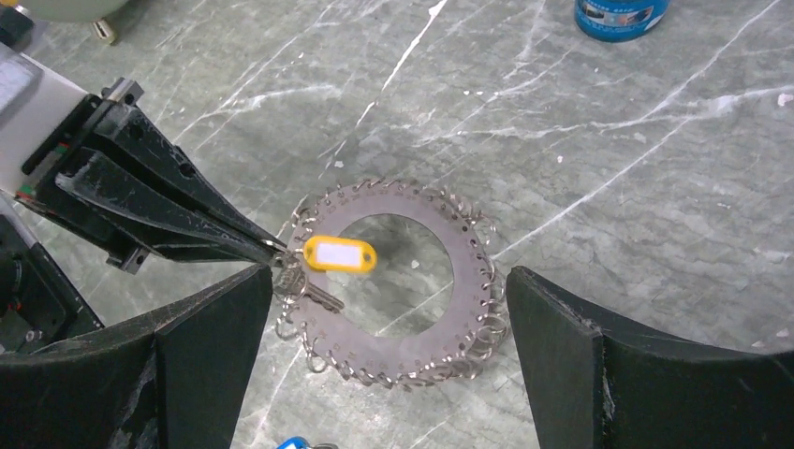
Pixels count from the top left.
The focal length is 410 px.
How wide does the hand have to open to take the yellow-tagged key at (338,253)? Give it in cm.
I'd say 2.1 cm.
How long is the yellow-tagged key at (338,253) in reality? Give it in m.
Approximately 0.048 m.
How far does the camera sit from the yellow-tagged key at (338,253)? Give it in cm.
Roughly 26.0 cm.
